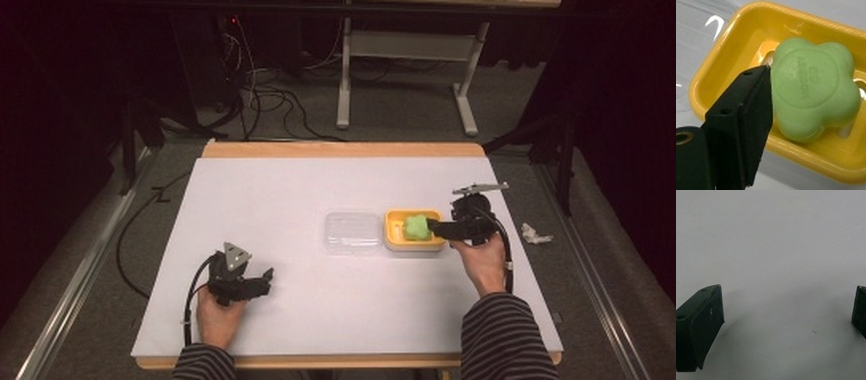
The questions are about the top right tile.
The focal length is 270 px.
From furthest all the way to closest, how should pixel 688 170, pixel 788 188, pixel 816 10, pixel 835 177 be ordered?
1. pixel 816 10
2. pixel 788 188
3. pixel 835 177
4. pixel 688 170

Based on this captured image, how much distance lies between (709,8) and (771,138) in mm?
148

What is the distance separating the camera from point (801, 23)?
7.42 inches

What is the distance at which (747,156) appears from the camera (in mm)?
75

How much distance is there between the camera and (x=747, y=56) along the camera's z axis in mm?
210

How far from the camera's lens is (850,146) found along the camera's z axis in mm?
175

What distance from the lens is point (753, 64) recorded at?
0.690 ft

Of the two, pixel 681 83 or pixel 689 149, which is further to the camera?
pixel 681 83

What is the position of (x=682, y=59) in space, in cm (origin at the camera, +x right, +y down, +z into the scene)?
(-7.0, -2.9, 23.8)

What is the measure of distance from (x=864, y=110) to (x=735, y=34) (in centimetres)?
10.4

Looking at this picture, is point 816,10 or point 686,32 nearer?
point 816,10

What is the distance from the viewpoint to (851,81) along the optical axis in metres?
0.154

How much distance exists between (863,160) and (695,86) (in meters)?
0.113

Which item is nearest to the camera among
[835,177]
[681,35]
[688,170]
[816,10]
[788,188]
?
[688,170]

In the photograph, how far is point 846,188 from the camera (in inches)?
6.86

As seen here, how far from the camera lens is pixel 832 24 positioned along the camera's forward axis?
0.580 feet

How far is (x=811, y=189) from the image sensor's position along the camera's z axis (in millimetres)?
179

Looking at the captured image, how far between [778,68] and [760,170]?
0.073 metres

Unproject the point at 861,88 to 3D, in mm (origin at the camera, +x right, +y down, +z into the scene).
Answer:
(64, -4, 186)

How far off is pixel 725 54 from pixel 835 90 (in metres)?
0.085

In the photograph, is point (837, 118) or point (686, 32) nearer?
point (837, 118)

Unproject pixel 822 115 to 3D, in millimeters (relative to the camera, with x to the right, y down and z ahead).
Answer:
(29, 11, 150)

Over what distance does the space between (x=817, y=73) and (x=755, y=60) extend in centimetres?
6.8
